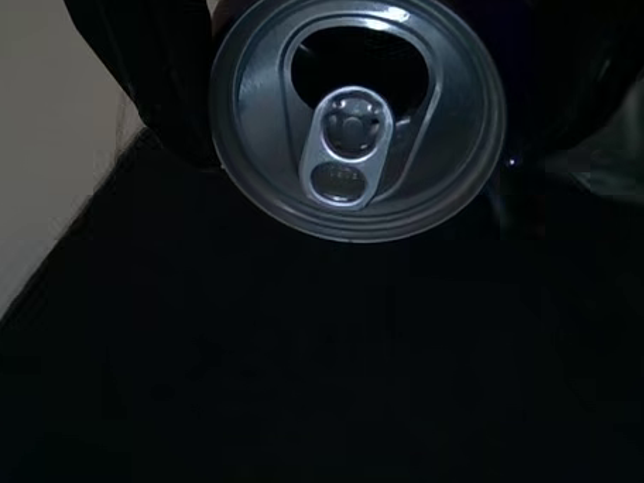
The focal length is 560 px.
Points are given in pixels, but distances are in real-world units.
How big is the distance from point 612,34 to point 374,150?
37 millimetres

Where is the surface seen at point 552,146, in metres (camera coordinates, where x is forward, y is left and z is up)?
(0.091, -0.038, 0.016)

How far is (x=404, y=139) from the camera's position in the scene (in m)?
0.095

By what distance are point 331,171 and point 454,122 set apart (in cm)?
2.2

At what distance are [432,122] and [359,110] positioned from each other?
1.3 centimetres

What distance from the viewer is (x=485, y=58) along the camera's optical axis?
85mm

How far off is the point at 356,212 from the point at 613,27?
0.052 meters

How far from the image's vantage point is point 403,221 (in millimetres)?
108

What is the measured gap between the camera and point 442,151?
0.096m

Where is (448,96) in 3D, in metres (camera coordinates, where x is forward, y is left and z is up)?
(0.089, -0.020, 0.023)

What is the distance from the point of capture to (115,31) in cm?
7.0

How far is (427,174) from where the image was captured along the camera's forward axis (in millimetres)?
100

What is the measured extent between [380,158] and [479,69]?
20 millimetres

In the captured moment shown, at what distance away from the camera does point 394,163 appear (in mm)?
99

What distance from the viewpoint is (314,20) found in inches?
3.25

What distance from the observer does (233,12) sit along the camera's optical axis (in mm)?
88

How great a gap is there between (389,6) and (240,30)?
0.024 meters

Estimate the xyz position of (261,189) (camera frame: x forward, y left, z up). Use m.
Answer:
(0.104, 0.011, 0.010)
